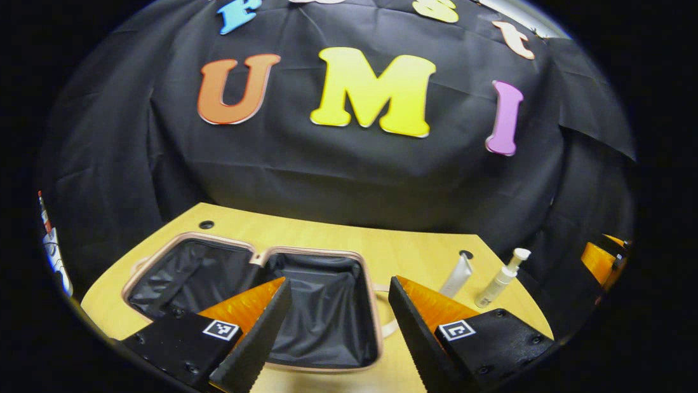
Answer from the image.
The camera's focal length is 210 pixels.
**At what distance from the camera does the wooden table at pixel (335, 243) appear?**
53.5 centimetres

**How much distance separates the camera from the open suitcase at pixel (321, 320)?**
27.7 centimetres

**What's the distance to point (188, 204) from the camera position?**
63.0 centimetres

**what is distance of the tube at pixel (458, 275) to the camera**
29.4 centimetres

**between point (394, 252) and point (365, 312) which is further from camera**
Point (394, 252)

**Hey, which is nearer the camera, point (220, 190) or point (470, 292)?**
Point (470, 292)

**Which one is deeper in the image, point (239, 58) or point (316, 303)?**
Point (239, 58)

